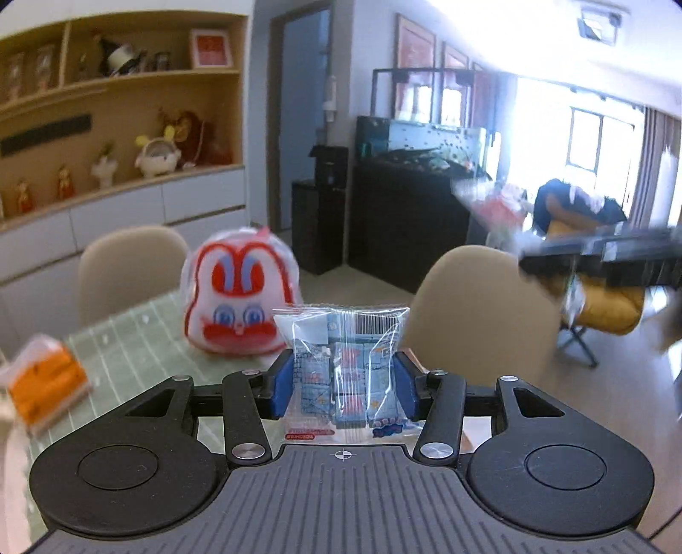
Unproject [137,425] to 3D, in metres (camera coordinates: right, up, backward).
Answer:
(-0.050, -0.035, -0.061)

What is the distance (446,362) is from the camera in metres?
0.795

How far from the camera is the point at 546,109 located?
3303 mm

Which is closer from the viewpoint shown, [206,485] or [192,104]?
[206,485]

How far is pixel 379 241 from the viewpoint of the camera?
2463 millimetres

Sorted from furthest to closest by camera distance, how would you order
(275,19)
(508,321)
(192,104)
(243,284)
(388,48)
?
(275,19) > (388,48) > (192,104) > (508,321) > (243,284)

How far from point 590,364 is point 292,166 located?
3150mm

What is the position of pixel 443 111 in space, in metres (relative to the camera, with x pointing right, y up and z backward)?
(1.105, 1.860, -3.004)

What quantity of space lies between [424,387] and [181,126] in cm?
165.6

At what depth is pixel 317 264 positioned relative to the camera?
100.30 inches

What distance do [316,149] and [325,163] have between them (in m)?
0.149

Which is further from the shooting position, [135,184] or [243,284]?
[135,184]

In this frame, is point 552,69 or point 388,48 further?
point 552,69

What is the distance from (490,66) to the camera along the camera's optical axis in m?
3.385

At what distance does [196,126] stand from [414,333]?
56.31 inches

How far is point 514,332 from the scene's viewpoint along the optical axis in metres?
0.674

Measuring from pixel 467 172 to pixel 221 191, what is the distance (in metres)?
1.477

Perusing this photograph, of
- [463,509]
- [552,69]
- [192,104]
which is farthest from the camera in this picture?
[552,69]

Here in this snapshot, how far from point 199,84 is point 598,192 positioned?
2.687 m

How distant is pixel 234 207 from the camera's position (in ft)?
4.800

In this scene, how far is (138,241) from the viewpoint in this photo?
31.45 inches

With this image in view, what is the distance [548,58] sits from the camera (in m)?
2.616

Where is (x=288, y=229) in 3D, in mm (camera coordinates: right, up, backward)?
(-564, 545, -3316)
